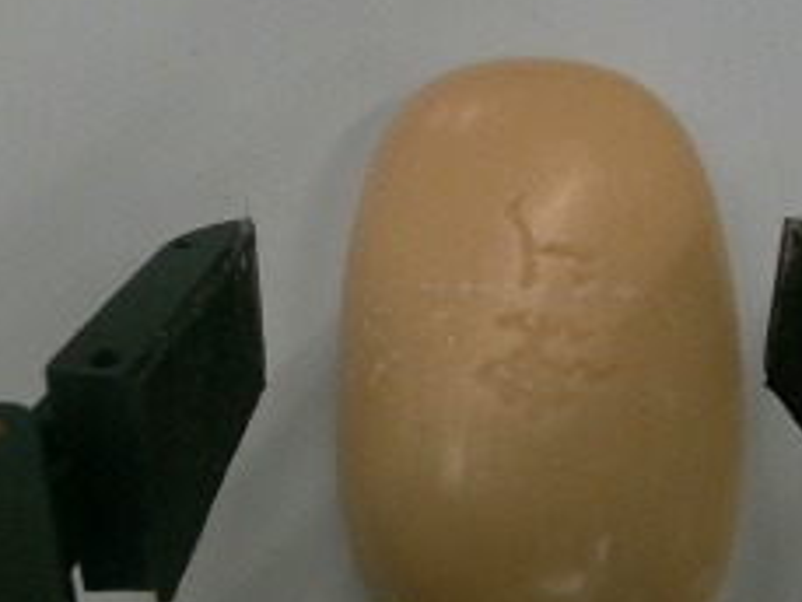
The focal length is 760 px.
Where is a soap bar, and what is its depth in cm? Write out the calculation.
Position in the image: (541, 425)
Edge pixels: (344, 351), (737, 351)
Span in pixels = 737 − 344 = 393 px
Physical span ≈ 5.5 cm
Depth = focal length × physical span ÷ span in pixels = 760 × 5.5 ÷ 393 = 10.6 cm
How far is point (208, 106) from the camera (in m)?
0.14
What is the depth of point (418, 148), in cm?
11.8
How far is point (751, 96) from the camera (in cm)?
14.3
